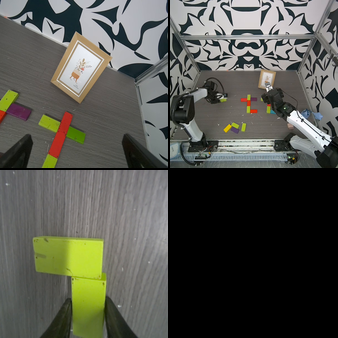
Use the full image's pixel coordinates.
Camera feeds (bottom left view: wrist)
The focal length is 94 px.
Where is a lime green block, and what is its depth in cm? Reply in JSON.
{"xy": [88, 289], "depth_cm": 7.9}
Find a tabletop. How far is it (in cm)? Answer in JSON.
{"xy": [8, 242], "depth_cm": 10.4}
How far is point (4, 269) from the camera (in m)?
0.11
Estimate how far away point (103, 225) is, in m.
0.08
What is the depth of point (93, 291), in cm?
7.8
